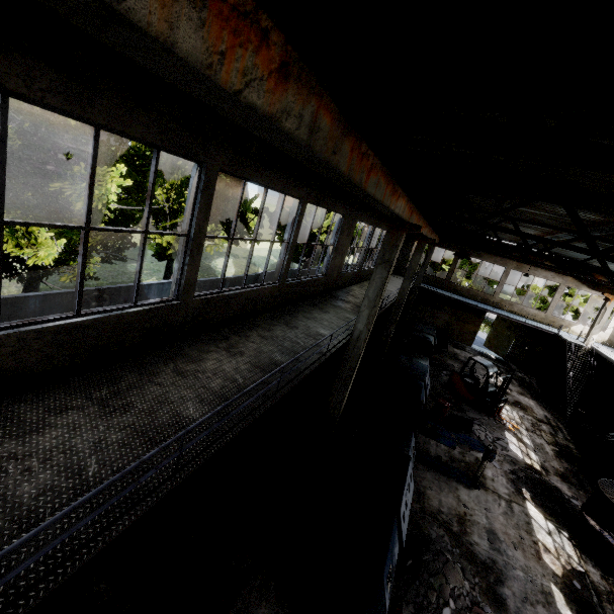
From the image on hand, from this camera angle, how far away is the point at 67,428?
4.03 meters

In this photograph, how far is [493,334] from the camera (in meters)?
30.1

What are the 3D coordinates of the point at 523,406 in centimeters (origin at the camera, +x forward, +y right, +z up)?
(1961, 1317, -602)

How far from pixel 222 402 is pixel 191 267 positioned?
2.66 meters

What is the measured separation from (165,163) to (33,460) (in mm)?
9289

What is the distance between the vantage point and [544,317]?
26.4 m

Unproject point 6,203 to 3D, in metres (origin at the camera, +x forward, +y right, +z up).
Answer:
(9.03, -8.31, 2.86)

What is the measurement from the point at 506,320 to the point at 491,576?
2522 centimetres

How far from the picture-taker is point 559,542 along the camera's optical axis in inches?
396

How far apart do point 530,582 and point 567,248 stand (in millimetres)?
8691

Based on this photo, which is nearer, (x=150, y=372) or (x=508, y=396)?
(x=150, y=372)

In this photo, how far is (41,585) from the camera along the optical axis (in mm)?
2597

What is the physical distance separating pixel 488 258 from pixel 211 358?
2770cm

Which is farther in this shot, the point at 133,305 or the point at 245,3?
the point at 133,305

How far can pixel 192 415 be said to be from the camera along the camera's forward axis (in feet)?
15.9

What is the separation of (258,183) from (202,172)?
70.5 inches

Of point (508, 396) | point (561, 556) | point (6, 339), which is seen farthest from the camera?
point (508, 396)

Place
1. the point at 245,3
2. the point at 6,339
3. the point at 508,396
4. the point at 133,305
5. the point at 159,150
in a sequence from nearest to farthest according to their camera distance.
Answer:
1. the point at 245,3
2. the point at 6,339
3. the point at 159,150
4. the point at 133,305
5. the point at 508,396

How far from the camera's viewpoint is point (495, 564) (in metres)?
8.69

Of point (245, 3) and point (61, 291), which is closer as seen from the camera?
point (245, 3)

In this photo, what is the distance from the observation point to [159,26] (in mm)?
1255

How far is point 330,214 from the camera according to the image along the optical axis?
28.6 meters

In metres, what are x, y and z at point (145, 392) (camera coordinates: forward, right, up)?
(5.02, -2.48, -1.31)
